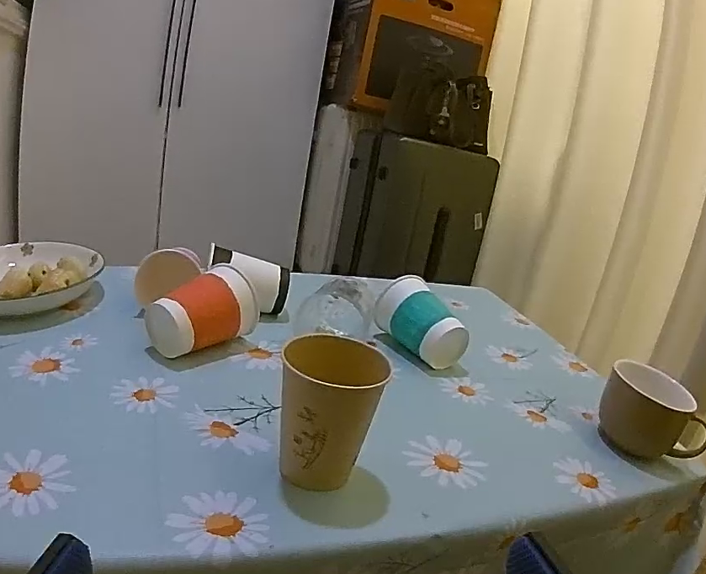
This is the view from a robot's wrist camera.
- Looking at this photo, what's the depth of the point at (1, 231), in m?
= 1.424
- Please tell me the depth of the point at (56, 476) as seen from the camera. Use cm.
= 28.0
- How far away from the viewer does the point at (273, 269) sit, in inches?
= 22.8
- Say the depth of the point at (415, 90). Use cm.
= 143.0
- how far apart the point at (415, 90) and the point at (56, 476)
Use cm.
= 139.4
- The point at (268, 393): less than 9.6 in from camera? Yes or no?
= No.
